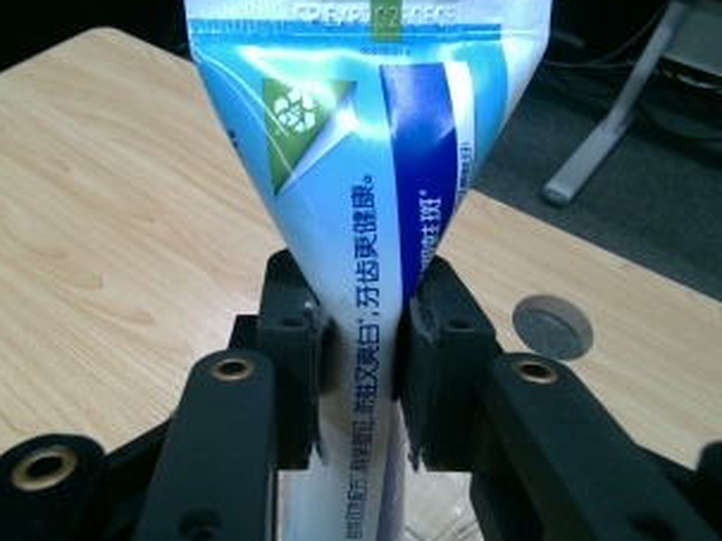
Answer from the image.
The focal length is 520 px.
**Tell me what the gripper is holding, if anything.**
The gripper is holding a blue and white tube with Chinese writing on it.

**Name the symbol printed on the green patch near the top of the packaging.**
a white recycling symbol

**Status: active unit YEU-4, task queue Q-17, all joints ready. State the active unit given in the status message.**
The active unit is YEU-4.

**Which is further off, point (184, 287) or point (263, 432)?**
point (184, 287)

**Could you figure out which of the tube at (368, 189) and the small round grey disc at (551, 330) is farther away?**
the small round grey disc

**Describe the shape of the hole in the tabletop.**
The hole in the tabletop is round.

